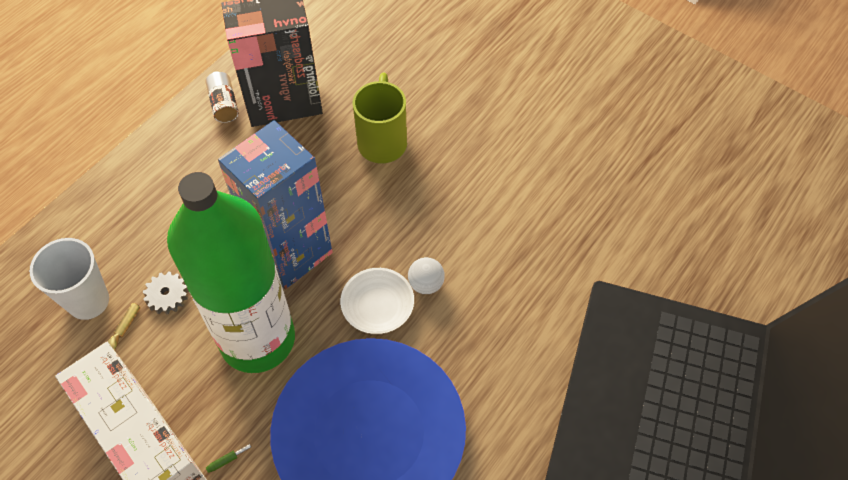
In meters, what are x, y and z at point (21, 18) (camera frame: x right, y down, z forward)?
(-1.012, -0.557, 2.225)

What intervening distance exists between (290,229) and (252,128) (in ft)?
0.854

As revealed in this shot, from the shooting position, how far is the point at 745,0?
2249 millimetres

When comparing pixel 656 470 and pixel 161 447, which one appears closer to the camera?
pixel 161 447

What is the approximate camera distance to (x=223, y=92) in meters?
1.159

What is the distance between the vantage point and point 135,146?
115.5 centimetres

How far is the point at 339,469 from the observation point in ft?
3.070

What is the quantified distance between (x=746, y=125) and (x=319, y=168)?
0.564 m

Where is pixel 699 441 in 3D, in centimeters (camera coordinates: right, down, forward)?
(29.3, 21.4, 94.1)

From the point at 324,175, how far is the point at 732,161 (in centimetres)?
52.5

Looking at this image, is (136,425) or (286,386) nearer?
(136,425)

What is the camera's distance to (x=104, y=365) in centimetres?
89.9

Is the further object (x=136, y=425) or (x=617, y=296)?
(x=617, y=296)

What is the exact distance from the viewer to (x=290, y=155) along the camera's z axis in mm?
904

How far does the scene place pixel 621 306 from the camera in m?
1.023

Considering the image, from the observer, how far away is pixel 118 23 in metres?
2.216

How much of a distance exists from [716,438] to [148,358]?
0.632 m
